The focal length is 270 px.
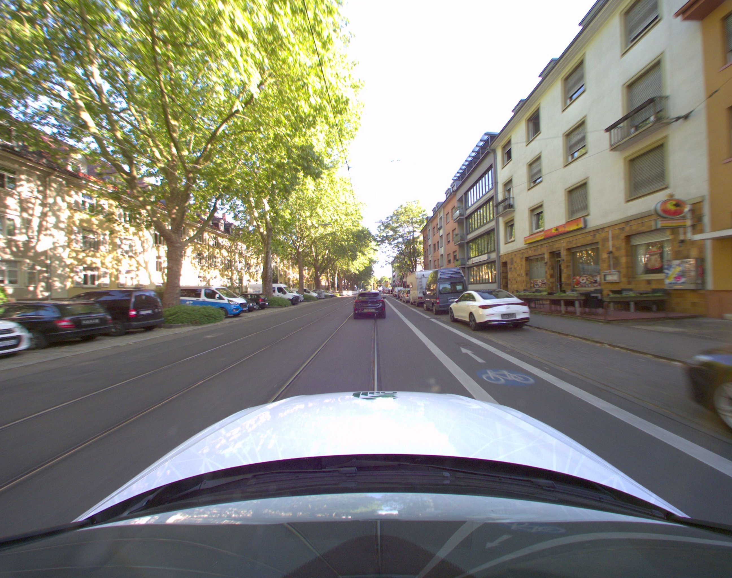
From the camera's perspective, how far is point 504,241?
73.9ft

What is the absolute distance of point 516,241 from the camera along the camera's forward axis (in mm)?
20650

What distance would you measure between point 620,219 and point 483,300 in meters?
8.12

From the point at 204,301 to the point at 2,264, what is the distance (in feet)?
40.7

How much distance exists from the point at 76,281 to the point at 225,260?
21200 millimetres

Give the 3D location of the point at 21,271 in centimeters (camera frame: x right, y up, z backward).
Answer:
(-2234, 97, -1750)

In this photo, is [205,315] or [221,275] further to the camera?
[221,275]

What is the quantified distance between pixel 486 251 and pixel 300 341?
22839 mm

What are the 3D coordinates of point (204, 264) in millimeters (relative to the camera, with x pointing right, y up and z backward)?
(-22175, 3029, -36448)

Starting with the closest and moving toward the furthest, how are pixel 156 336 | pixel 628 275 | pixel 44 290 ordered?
pixel 156 336 → pixel 628 275 → pixel 44 290

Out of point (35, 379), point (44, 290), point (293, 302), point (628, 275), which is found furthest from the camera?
point (293, 302)

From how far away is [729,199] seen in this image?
824cm

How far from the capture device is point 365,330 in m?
10.1

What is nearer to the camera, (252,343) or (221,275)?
(252,343)

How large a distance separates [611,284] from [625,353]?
28.9 feet

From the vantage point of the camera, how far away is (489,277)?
25949 millimetres

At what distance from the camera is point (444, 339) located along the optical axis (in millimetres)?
8318

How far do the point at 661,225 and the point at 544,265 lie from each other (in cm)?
864

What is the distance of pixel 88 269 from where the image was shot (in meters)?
22.1

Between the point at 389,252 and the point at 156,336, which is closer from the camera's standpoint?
the point at 156,336

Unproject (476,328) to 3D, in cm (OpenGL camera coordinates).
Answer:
(382, -148, -993)

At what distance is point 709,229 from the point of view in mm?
8773

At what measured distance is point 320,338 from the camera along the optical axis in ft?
28.7
